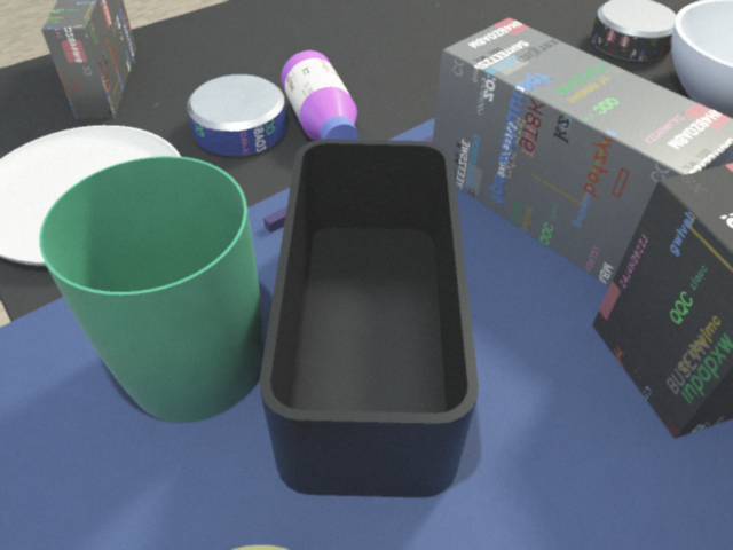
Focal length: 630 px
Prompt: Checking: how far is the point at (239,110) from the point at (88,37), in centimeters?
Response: around 14 cm

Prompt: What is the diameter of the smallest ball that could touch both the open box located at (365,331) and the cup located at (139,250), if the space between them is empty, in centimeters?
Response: around 1 cm

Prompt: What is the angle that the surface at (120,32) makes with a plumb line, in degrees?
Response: around 0 degrees

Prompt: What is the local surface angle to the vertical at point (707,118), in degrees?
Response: around 90 degrees

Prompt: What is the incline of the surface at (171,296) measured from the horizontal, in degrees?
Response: around 90 degrees

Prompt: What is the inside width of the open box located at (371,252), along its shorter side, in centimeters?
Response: around 9 cm

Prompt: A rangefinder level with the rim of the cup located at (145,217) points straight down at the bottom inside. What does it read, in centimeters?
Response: around 13 cm

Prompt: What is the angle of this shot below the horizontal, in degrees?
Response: around 48 degrees

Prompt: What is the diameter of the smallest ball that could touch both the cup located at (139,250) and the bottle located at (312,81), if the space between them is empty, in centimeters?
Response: around 17 cm

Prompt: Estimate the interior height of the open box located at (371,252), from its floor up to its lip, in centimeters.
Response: around 8 cm

